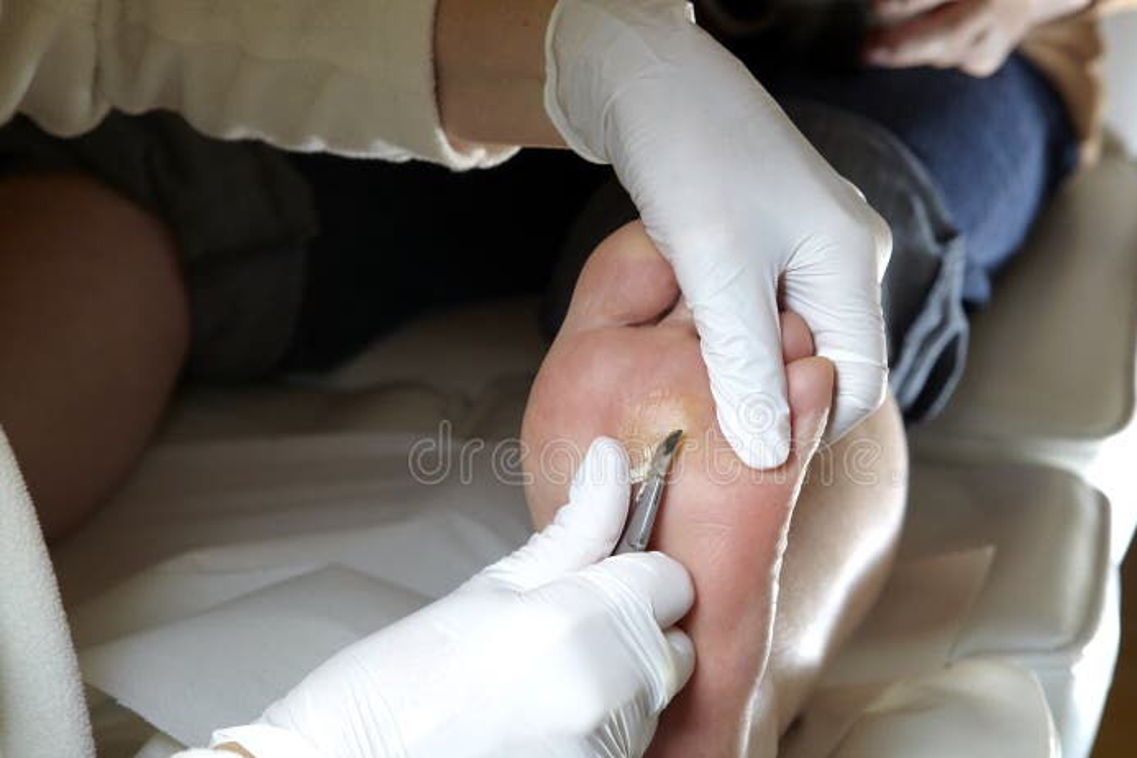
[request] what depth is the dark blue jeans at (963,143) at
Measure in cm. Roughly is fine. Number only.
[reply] 111
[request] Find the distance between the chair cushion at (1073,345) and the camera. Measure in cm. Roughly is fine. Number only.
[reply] 116
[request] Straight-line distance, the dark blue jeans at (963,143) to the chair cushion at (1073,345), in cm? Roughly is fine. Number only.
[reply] 14
